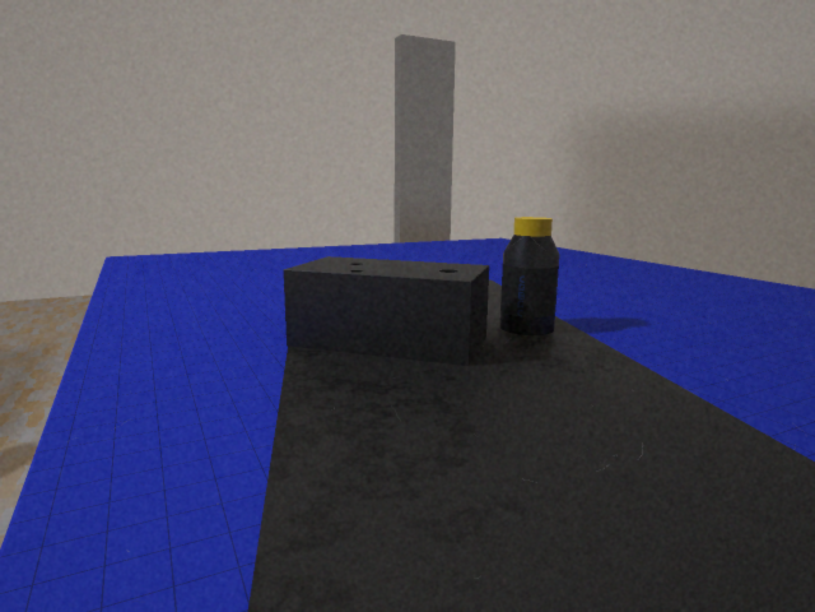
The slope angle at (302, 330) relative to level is 90°.
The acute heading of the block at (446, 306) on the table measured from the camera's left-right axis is 18°.
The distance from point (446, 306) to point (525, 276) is 0.098 m.
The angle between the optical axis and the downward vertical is 77°.
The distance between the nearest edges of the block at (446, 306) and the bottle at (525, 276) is 0.024 m.
